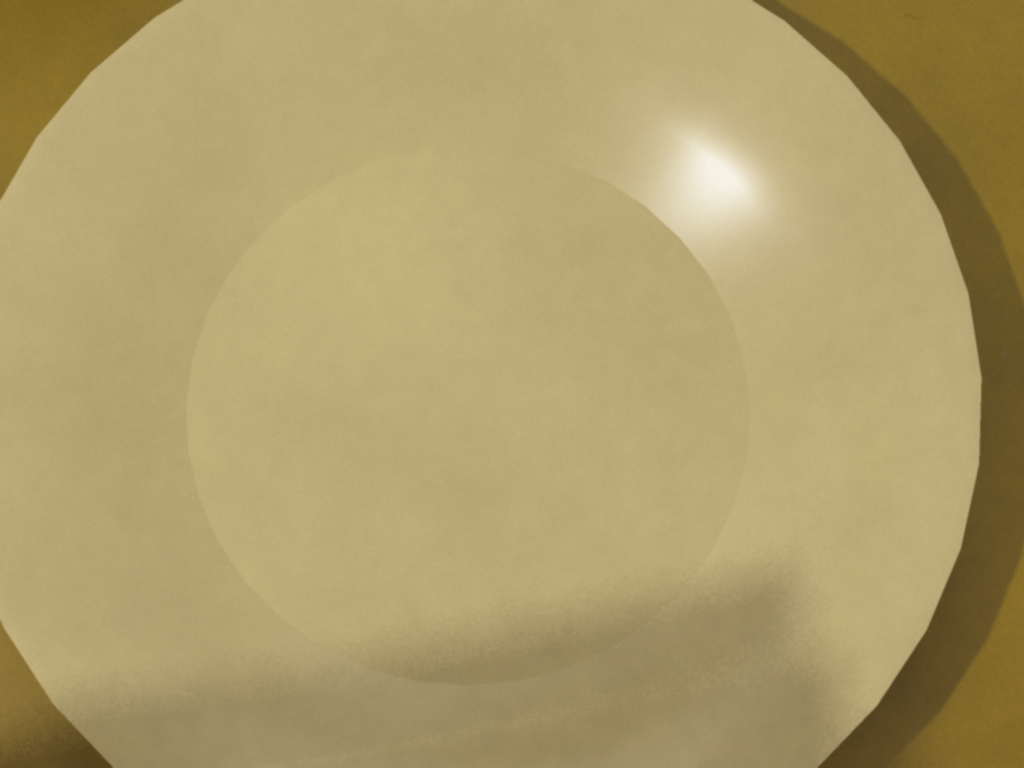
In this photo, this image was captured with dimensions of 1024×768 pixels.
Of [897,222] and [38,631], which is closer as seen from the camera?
[38,631]

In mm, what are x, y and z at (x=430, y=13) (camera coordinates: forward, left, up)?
(492, 17, 77)

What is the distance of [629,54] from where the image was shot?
19.33 inches

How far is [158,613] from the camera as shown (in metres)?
0.457

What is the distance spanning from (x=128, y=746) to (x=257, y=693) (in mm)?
28

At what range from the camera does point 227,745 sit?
1.458 ft

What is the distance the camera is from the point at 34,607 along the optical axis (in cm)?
44.7

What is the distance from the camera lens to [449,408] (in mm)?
478

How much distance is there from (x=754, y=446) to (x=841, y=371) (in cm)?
2.3

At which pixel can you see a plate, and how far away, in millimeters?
(475,390), 480 millimeters

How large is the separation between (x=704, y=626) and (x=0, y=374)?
14.6 cm

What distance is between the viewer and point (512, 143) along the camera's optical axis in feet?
1.627

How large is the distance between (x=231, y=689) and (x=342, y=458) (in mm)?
53

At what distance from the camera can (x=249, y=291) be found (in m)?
0.486

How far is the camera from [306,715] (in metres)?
0.453

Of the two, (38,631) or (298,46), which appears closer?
(38,631)

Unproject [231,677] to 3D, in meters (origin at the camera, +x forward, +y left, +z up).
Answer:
(0.455, 0.054, -0.056)
